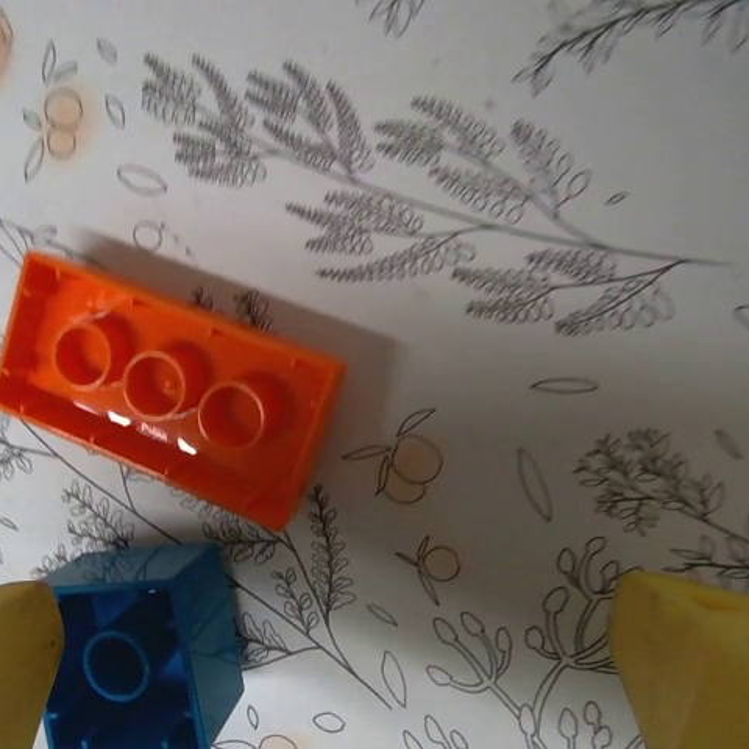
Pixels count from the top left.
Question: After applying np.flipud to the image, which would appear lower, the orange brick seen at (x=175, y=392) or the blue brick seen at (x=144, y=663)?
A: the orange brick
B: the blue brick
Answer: A: the orange brick

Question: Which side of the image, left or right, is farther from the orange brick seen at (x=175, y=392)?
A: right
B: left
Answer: A: right

